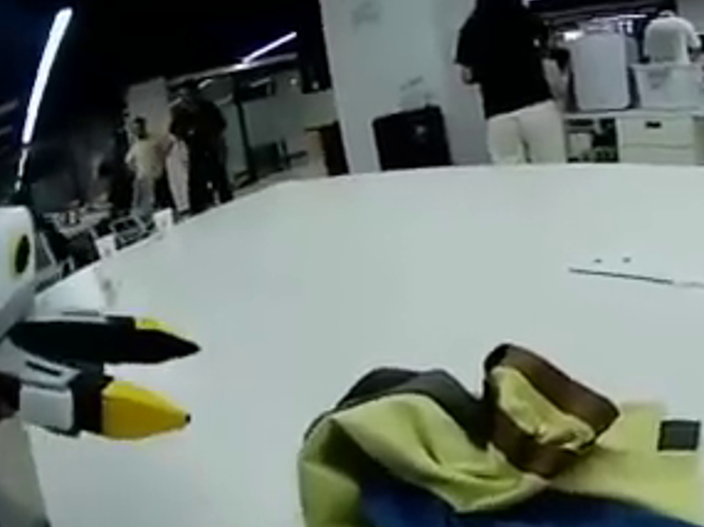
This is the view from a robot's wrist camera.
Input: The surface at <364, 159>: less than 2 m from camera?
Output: no
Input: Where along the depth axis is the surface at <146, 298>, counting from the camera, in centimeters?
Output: I'd say 95.1 cm.
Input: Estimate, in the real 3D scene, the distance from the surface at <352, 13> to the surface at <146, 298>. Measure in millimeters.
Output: It's about 2731 mm.
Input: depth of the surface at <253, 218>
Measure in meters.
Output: Its depth is about 1.439 m.
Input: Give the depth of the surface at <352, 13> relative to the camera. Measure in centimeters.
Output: About 310.8 cm.
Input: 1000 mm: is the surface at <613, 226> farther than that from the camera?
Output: no
